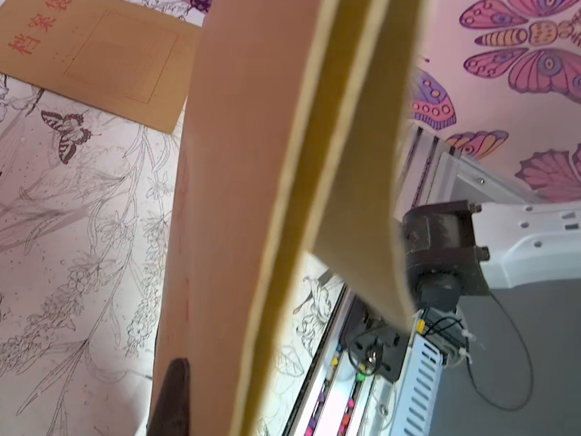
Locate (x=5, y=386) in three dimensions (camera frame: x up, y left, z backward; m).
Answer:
(-0.154, 0.271, -0.320)

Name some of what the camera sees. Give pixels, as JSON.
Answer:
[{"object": "bag", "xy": [255, 145]}]

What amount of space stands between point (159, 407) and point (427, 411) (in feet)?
1.577

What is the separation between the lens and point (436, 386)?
0.516 m

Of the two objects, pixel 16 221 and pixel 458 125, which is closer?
pixel 16 221

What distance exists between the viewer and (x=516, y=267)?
16.00 inches

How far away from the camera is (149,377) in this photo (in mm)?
383

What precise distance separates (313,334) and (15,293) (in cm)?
34.2

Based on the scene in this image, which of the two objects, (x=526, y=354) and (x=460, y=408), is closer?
(x=460, y=408)

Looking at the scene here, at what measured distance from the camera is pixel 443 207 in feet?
1.452

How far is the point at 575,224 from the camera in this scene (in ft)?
1.293

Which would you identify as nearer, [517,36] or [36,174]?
[36,174]

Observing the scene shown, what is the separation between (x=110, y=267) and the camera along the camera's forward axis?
0.405 metres

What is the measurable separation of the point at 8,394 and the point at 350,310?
1.263 feet

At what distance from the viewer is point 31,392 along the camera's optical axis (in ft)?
1.079

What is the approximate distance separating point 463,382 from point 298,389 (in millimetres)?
209

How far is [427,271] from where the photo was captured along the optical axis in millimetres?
426

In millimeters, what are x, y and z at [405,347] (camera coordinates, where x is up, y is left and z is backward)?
(-139, -125, -508)
